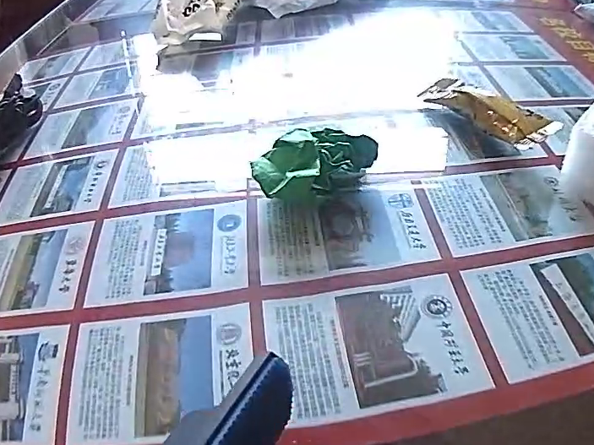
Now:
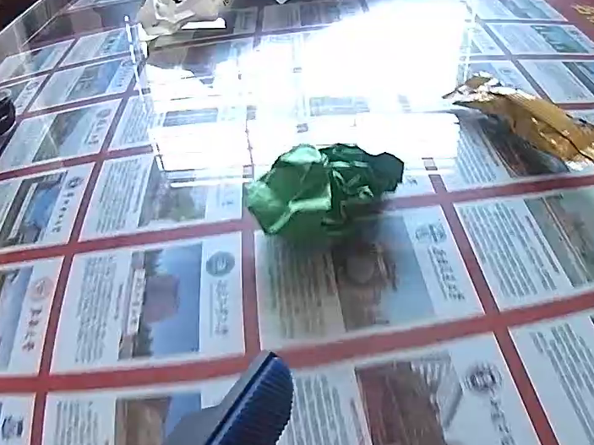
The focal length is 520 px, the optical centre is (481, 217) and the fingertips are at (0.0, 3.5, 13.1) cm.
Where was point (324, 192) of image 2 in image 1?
[314, 164]
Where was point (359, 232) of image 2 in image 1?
[342, 198]
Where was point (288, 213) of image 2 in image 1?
[286, 179]
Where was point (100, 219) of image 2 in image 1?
[126, 192]
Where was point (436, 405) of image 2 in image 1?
[398, 325]
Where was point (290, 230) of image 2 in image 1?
[287, 192]
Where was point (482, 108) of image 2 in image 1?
[448, 104]
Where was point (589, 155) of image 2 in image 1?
[534, 139]
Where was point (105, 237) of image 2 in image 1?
[131, 205]
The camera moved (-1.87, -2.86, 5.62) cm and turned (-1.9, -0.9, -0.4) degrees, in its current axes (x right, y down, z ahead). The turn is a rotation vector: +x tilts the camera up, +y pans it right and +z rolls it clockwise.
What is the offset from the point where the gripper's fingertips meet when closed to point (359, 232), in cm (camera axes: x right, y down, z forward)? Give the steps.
Match in image 1: (342, 198)
Lens distortion: small
With the camera's turn undone = (342, 198) rotated by (1.9, 0.9, 0.4) degrees = (351, 180)
Disparity in y = 180 - 232 = -52 px
Pixels from centre = 180 - 217 = -37 px
Depth = (focal length * move down - pixels from centre * move ahead) / disparity = (520 * (-2.86) - (-37) * 5.62) / (-52) = (-1487.2 - (-207.94)) / (-52) = -1279.26 / (-52) = 24.6 cm
Right of the camera: about -5.9 cm
Down from the camera: about 0.8 cm
From the fingertips = (right, down, depth) - fingertips = (-5.9, 0.8, 24.6) - (0.0, 3.5, 13.1) = (-5.9, -2.7, 11.5) cm
Between the fingers? no
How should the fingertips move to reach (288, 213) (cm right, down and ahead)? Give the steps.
Match in image 1: (286, 179)
Lens distortion: small
With the camera's turn undone = (286, 179) rotated by (1.9, 0.9, 0.4) degrees = (295, 161)
Disparity in y = 161 - 213 = -52 px
Pixels from centre = 161 - 217 = -56 px
Depth = (focal length * move down - pixels from centre * move ahead) / disparity = (520 * (-2.86) - (-56) * 5.62) / (-52) = (-1487.2 - (-314.72)) / (-52) = -1172.48 / (-52) = 22.5 cm
Right of the camera: about -8.7 cm
Down from the camera: about -0.2 cm
From the fingertips = (right, down, depth) - fingertips = (-8.7, -0.2, 22.5) - (0.0, 3.5, 13.1) = (-8.7, -3.7, 9.4) cm
Between the fingers? no
